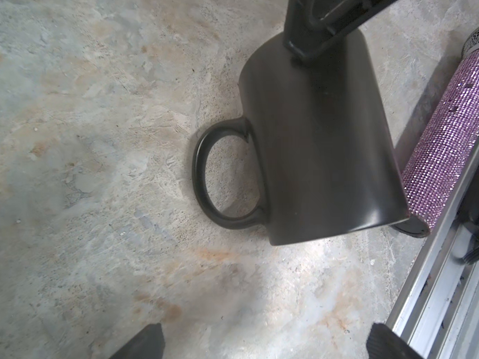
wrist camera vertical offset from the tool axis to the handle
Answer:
0.057 m up relative to the gripper axis.
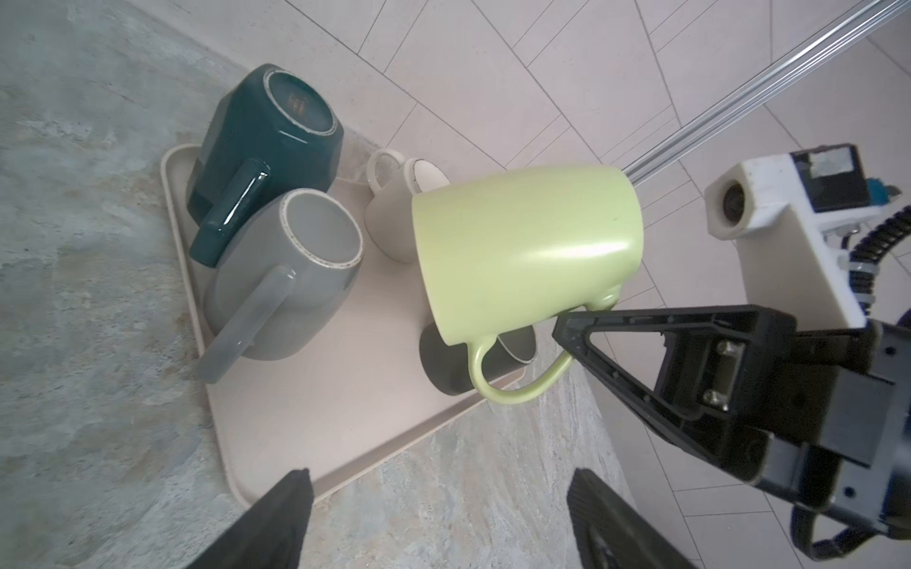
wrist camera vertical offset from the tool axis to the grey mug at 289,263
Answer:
0.028 m up relative to the gripper axis.
